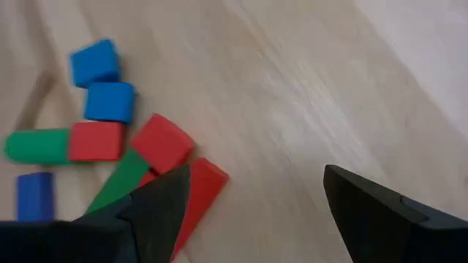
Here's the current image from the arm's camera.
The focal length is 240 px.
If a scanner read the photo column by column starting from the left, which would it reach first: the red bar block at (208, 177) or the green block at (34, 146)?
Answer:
the green block
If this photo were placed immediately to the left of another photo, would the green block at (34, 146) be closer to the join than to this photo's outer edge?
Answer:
no
